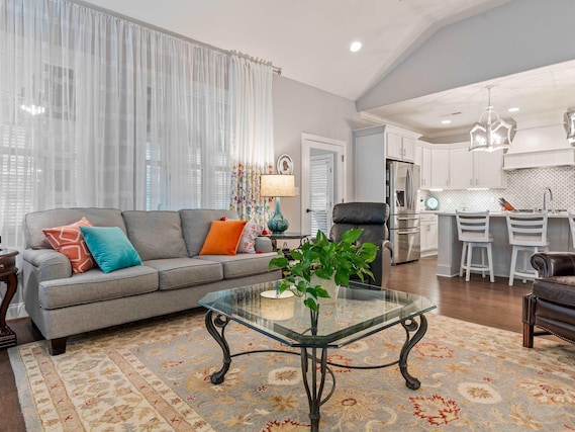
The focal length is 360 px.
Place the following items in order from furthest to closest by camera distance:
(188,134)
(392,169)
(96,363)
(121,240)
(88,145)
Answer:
(392,169) > (188,134) > (88,145) > (121,240) > (96,363)

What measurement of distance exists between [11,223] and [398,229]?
5.25 metres

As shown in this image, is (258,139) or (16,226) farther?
(258,139)

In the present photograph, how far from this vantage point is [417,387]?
1.85 metres

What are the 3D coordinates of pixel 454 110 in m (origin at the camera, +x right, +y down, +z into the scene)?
(2.92, -1.84, 6.17)

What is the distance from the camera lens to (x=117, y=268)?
2745 millimetres

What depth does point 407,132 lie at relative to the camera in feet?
21.1

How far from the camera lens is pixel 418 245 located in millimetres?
6600

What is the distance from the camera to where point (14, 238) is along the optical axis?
122 inches

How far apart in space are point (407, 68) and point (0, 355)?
19.2 ft

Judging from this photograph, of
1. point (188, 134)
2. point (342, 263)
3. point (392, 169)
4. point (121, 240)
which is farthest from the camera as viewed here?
point (392, 169)

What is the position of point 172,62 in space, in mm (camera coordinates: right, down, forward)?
(-1266, -1693, 4003)

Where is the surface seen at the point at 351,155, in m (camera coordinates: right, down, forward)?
(1.13, -1.08, 6.33)

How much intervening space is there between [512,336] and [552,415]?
1103 mm

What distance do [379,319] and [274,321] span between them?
0.50 metres

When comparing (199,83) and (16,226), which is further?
(199,83)

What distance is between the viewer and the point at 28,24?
3154 millimetres

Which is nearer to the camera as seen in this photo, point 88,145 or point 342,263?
point 342,263

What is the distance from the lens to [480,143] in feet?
15.4

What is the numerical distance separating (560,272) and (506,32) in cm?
350

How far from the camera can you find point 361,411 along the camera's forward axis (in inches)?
65.8

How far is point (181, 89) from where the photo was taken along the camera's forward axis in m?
4.06

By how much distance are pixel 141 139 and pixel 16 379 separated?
2402 millimetres
